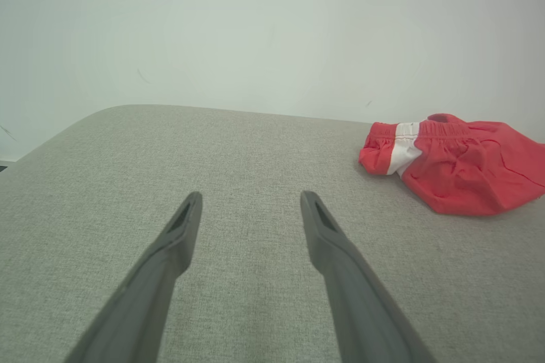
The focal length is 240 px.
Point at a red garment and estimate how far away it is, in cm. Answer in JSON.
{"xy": [471, 165], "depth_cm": 23.1}
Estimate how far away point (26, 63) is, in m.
0.596
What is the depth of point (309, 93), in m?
0.613
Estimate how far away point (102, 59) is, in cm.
58.9
